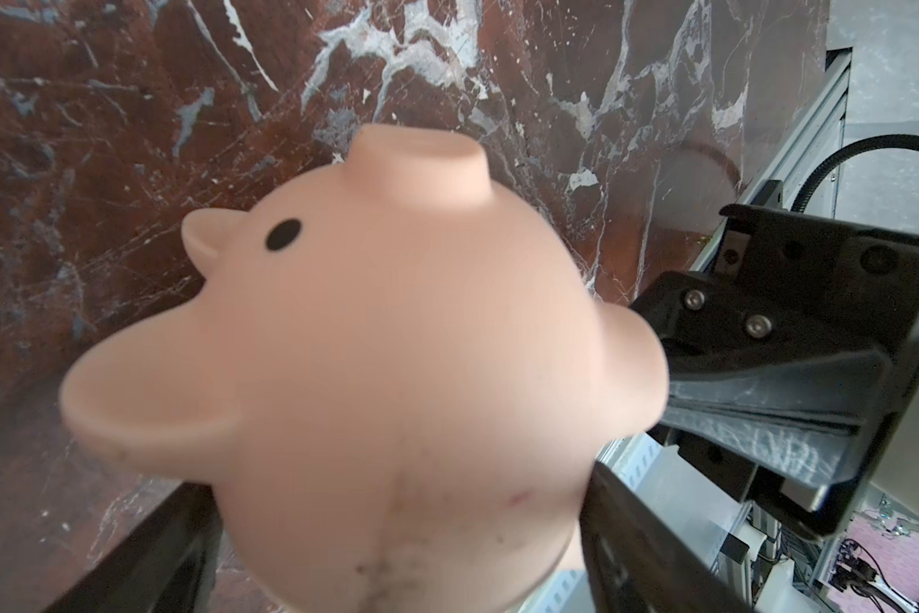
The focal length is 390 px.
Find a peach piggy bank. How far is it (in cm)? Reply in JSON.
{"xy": [393, 378], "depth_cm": 6.4}
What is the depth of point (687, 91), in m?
0.272
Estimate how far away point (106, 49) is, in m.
0.104
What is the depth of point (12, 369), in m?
0.106
